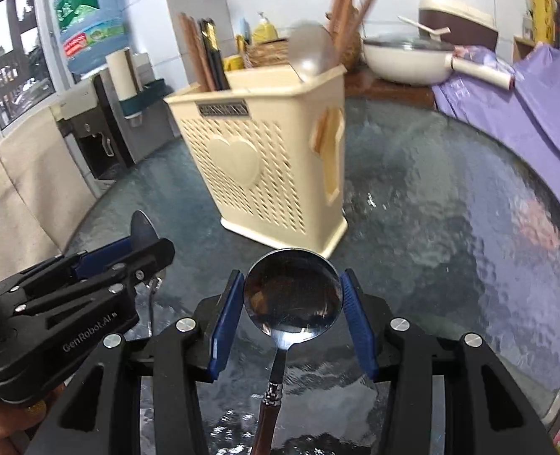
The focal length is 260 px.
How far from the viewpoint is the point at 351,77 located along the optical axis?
2.225ft

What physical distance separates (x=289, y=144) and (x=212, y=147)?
3.13 inches

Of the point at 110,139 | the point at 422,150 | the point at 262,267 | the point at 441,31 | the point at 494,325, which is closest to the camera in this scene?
the point at 262,267

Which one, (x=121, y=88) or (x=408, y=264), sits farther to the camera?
(x=121, y=88)

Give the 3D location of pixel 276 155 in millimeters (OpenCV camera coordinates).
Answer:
(-3, -48, 166)

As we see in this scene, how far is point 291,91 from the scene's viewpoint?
123 millimetres

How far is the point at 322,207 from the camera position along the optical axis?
19.9cm

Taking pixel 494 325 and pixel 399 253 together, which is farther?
pixel 399 253

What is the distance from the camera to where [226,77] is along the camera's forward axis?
8.80 inches

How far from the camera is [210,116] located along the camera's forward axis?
0.17 meters

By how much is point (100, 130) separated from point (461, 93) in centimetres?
114.3

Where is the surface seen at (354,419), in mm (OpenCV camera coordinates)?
(47, 131, 133)

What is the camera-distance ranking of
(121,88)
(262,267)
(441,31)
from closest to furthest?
(262,267), (441,31), (121,88)

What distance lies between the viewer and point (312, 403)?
0.487 ft

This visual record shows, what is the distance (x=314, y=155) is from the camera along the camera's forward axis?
0.528ft

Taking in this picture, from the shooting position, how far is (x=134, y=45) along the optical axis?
0.71 meters

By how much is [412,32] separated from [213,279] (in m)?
1.12

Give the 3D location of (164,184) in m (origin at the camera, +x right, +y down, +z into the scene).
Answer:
(-0.199, -0.072, 0.410)

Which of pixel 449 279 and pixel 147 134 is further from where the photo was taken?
pixel 147 134

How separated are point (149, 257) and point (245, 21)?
1.20 meters

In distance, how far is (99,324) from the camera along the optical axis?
3.08 inches

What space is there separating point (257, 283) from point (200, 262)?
16.7 centimetres

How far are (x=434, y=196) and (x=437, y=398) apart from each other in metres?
0.22
